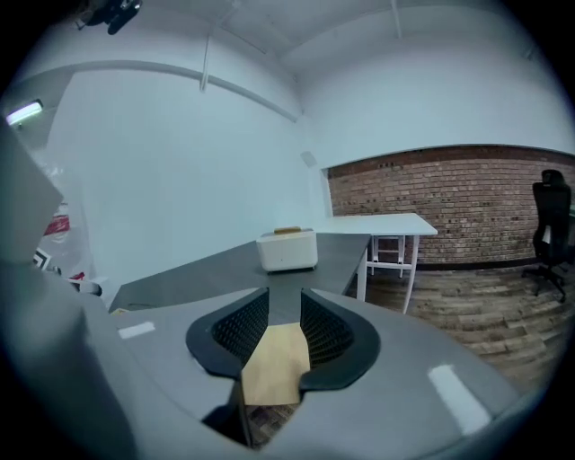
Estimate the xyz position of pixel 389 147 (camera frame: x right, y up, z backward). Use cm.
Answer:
(108.5, 86.3, -112.2)

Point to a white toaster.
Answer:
[287,249]

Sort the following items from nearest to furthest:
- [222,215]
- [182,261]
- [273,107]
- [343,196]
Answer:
1. [182,261]
2. [222,215]
3. [273,107]
4. [343,196]

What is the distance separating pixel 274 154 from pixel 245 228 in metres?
0.798

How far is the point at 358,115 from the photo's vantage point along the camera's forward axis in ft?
3.939

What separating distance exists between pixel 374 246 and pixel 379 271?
38.45 inches

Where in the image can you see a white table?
[382, 224]

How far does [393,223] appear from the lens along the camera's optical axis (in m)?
0.889

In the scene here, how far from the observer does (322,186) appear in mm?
1676

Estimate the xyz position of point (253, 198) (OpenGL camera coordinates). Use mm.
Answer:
(-275, 245, -1062)

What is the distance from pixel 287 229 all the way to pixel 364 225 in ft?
2.495

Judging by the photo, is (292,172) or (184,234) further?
(292,172)

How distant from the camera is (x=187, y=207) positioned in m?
0.686

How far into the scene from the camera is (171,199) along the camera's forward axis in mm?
612

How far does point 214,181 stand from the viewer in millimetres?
811

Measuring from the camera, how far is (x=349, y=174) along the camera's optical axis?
1.594 m

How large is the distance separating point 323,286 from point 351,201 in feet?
5.154

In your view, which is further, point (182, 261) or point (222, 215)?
point (222, 215)

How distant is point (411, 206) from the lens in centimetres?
120.6
